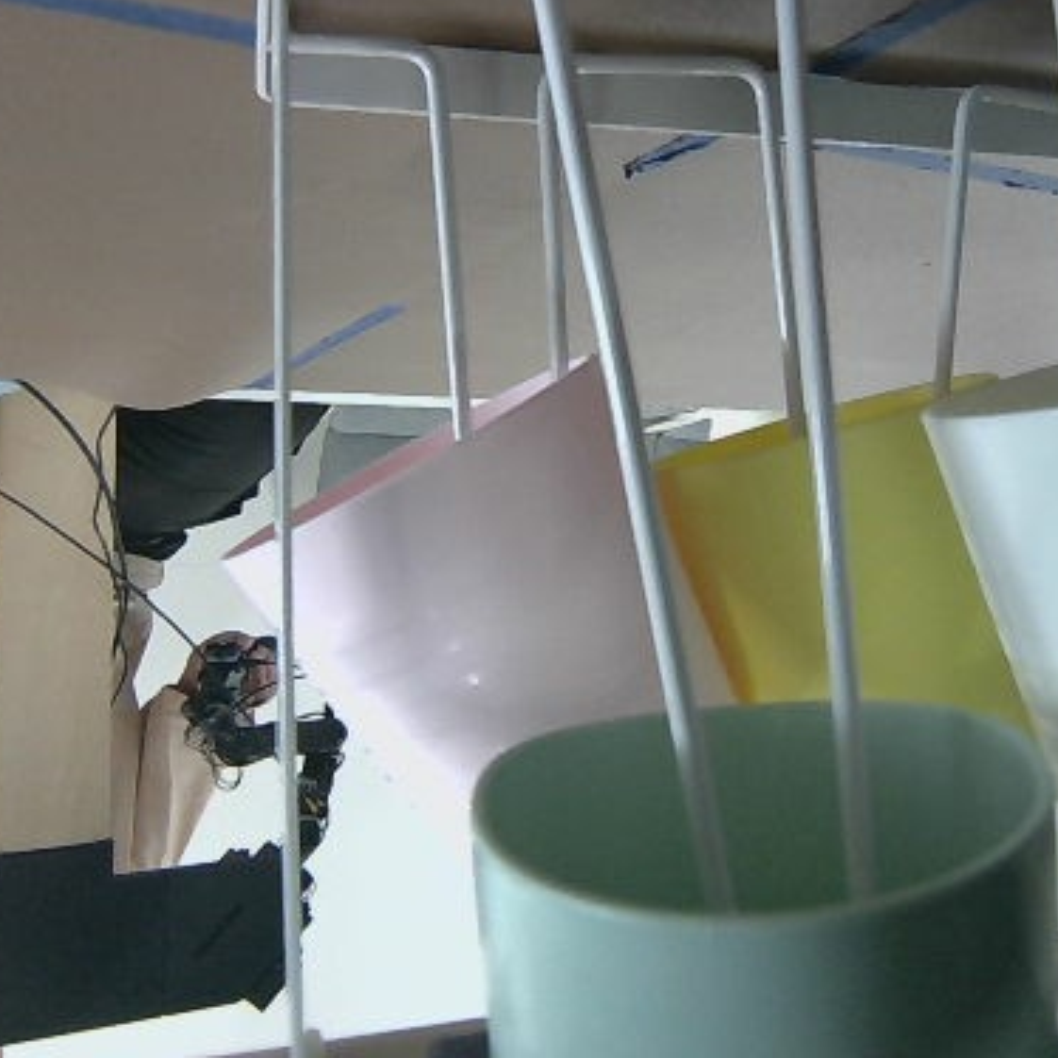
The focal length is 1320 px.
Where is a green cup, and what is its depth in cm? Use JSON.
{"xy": [609, 960], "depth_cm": 12.2}
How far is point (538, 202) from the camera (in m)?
0.362
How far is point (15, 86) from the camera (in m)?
0.266
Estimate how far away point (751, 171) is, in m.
0.345
